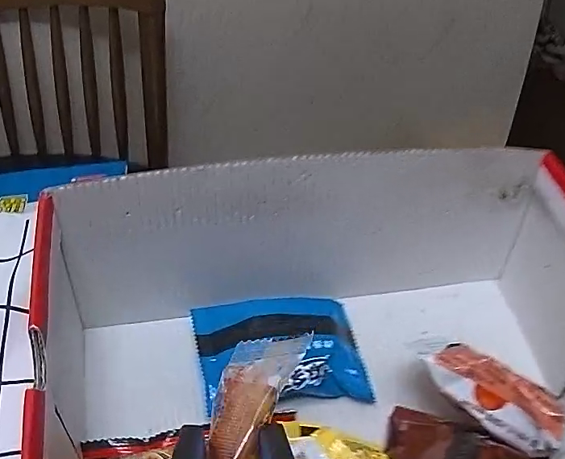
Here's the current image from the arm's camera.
(1) So how far is the blue packet near [333, 357] from the box near [286, 218]? Use centimeters.
Solution: 7.7 centimetres.
(2) So how far is point [386, 378] from the orange snack stick near [242, 411]? Use centimeters.
Solution: 20.1 centimetres.
(3) So how far is point [364, 34] from point [222, 10]? Use centimeters.
Solution: 27.1 centimetres.
